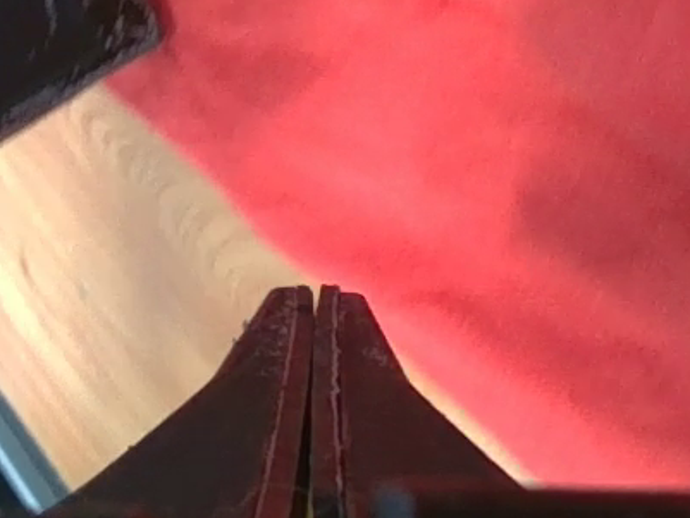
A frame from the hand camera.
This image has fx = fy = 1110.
Question: The spot at [258, 124] — depth, in metres?
Answer: 0.207

Question: Work out how far the spot at [104, 6] is from the camera's viewpoint. Use metres.
Answer: 0.208

Question: How much distance lies between the spot at [609, 388] and the spot at [104, 6], point to point, in metres?
Answer: 0.117

Question: How far is the spot at [609, 388] from where the picture was taken, in metres?
Answer: 0.161

Question: What's the camera depth reading for the spot at [71, 133], in metres?
Answer: 0.292

Question: Does the spot at [616, 302] or the spot at [200, 407] sit farther from the camera?
Answer: spot at [616, 302]

Question: What's the depth to the spot at [603, 259], in metres?
Answer: 0.154

